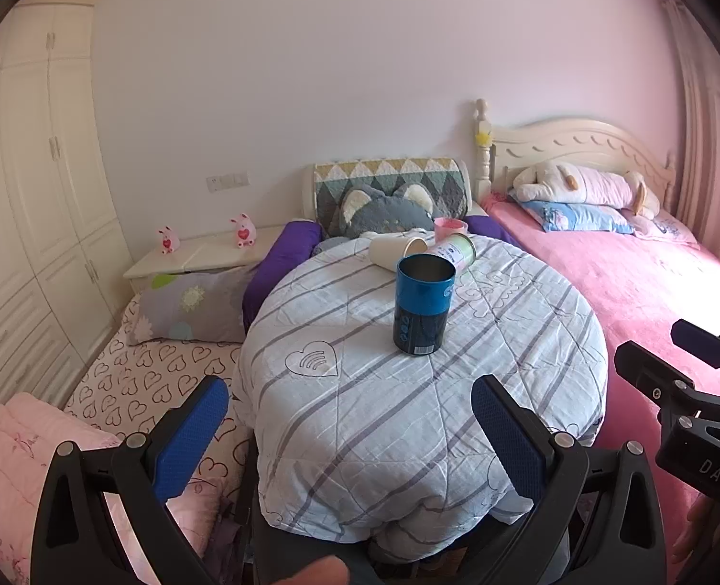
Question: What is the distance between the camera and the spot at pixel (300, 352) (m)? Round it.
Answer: 0.37 m

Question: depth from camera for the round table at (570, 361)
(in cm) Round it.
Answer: 30 cm

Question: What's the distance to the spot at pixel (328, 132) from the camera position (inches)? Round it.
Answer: 50 in

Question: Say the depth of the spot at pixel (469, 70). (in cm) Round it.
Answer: 105 cm

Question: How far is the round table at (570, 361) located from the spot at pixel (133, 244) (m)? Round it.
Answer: 2.28 m

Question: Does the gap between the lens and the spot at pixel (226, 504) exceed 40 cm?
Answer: yes

